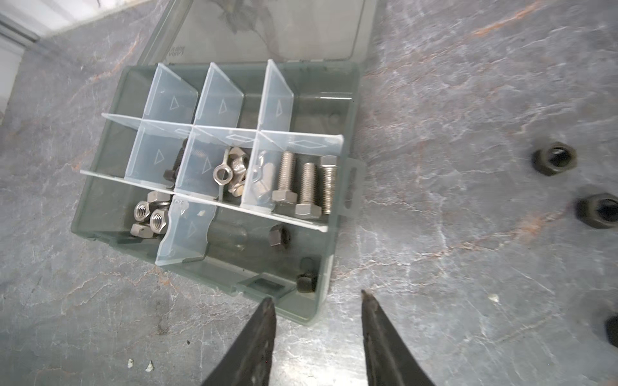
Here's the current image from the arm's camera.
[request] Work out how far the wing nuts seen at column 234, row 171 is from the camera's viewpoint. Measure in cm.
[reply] 23.2 cm
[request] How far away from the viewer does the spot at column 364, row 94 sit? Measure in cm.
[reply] 22.5 cm
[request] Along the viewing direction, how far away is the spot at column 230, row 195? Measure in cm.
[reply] 24.2 cm
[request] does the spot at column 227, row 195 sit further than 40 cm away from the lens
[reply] no
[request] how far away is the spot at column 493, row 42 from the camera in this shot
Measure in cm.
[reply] 19.8 cm
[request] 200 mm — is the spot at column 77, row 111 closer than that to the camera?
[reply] no
